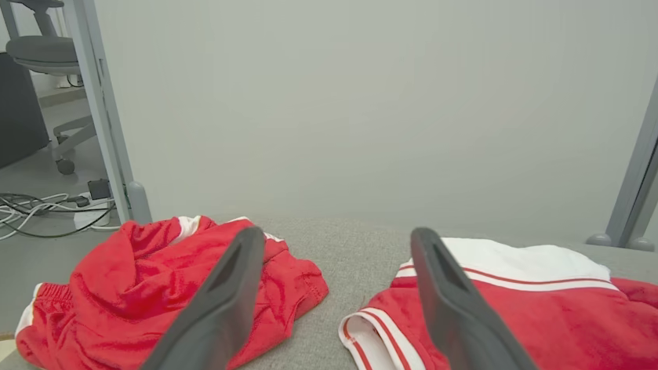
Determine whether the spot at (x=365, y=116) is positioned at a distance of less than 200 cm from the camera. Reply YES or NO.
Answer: YES
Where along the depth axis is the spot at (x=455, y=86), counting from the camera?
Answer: 62.6 cm
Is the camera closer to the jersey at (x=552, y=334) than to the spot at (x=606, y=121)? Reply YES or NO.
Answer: YES
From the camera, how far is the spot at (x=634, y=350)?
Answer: 20.6 cm
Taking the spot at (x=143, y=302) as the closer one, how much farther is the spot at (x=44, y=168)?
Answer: 134.6 cm
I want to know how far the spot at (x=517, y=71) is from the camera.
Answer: 59.2 cm
